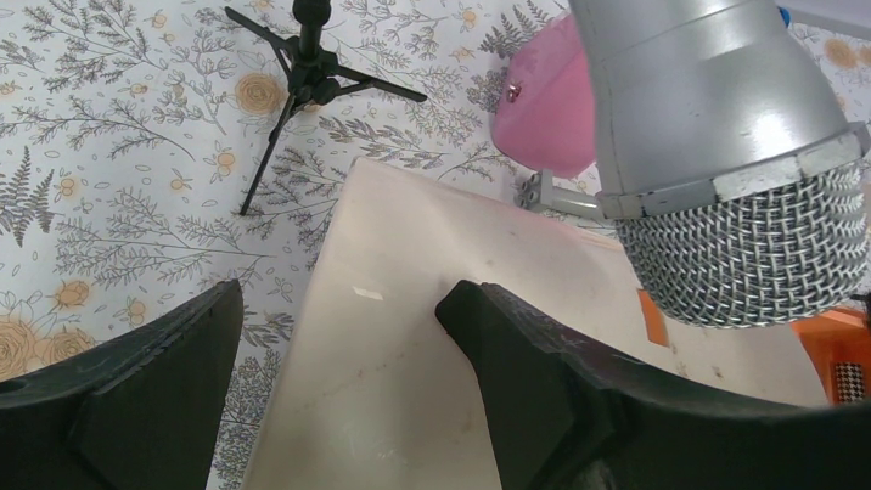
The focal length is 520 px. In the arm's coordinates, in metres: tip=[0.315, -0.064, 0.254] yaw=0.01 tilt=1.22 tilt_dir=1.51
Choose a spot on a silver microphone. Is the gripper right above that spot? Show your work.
Silver microphone: at (718, 113)
Going straight down, the gripper lands at: (350, 295)
Gap right in the image: about 0.057 m
Gap up in the image: about 0.021 m
Image right, in the arm's axes = (cos(yaw), sin(yaw)) = (cos(0.01), sin(0.01)) = (1.000, 0.010)
Image up, in the arm's axes = (-sin(yaw), cos(yaw)) = (-0.010, 1.000)
Move = gap right * image right + gap up * image up = 0.057 * (1.000, 0.010) + 0.021 * (-0.010, 1.000) = (0.057, 0.022) m
New position = tip + move = (0.315, -0.064) + (0.057, 0.022) = (0.372, -0.042) m
Distance to move = sqrt(0.057^2 + 0.022^2) = 0.061 m
Lined up (within 0.02 m)? 0.061 >= 0.02, so no
